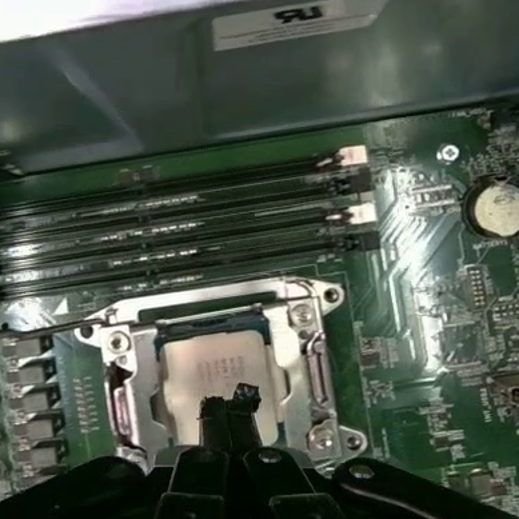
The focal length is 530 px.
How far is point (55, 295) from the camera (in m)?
0.209
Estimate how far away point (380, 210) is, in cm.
20.5
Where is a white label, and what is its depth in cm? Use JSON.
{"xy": [354, 12], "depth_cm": 9.6}
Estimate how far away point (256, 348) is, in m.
0.196
